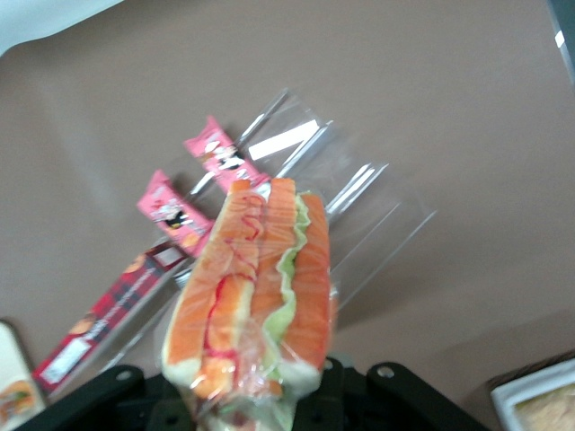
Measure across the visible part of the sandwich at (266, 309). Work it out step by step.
Real size ≈ 4.9 cm
Edges: (182, 290), (333, 325)
Size in pixels = √((333 - 182)² + (325 - 290)²) = 155 px
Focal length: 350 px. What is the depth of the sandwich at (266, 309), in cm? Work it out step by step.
Distance from the camera = focal length × real size / size in pixels = 350 × 4.9 / 155 = 11.1 cm
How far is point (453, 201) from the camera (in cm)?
50.5
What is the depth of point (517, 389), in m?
0.481
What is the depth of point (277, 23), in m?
0.506
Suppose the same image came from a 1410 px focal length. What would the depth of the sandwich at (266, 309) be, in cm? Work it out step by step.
Distance from the camera = focal length × real size / size in pixels = 1410 × 4.9 / 155 = 44.6 cm
